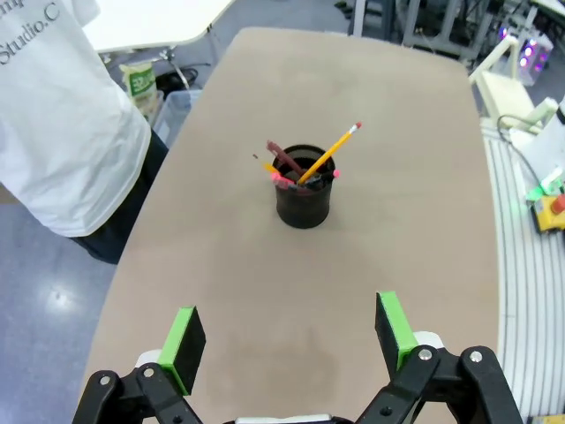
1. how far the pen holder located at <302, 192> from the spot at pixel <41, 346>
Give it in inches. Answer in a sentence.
Going straight from the pen holder located at <302, 192> to the spot at pixel <41, 346> covers 69.1in.
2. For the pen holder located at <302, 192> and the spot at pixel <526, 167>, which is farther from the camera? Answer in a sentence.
Between the pen holder located at <302, 192> and the spot at pixel <526, 167>, the more distant from the lens is the spot at pixel <526, 167>.
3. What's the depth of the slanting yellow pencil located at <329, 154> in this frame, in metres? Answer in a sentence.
The slanting yellow pencil located at <329, 154> is at a depth of 0.400m.
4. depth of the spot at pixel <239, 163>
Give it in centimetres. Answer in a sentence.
From the lens, the spot at pixel <239, 163> is about 54.1cm away.
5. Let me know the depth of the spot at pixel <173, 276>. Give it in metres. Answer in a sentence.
The camera is separated from the spot at pixel <173, 276> by 0.452m.
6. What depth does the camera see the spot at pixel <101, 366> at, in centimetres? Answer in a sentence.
Measured from the camera, the spot at pixel <101, 366> is 38.8cm away.
